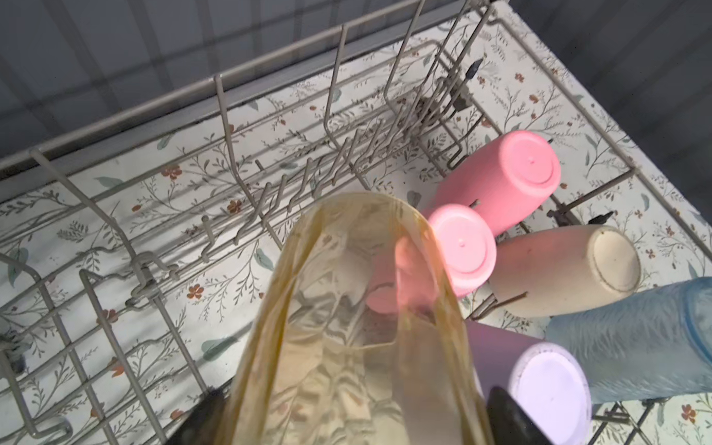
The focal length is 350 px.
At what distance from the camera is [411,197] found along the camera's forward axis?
42.4 centimetres

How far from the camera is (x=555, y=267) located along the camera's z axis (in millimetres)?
286

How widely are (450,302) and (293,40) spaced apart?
43.8cm

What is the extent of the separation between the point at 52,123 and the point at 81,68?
0.068m

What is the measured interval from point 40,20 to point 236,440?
0.351 meters

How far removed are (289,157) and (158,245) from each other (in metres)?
0.161

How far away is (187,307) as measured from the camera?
1.082ft

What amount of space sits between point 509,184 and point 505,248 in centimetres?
9.0

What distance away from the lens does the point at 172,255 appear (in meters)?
0.342

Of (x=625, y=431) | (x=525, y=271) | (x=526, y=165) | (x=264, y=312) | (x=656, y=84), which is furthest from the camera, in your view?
(x=656, y=84)

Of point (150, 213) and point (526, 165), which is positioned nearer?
point (526, 165)

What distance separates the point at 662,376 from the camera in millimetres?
252

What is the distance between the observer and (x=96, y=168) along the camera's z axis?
354 mm

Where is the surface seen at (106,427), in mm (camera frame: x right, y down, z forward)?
(-203, 155, 286)

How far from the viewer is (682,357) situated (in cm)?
23.4

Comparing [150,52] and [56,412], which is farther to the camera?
[150,52]

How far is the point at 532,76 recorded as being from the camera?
54.7 centimetres

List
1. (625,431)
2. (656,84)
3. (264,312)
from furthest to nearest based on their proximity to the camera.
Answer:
1. (656,84)
2. (625,431)
3. (264,312)

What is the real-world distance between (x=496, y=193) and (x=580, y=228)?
0.236ft

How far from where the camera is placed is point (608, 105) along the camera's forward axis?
591mm

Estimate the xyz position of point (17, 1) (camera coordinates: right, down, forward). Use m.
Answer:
(-0.247, -0.151, 0.246)

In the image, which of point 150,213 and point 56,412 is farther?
point 150,213

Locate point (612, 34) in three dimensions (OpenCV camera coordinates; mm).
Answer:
(405, -279, 537)
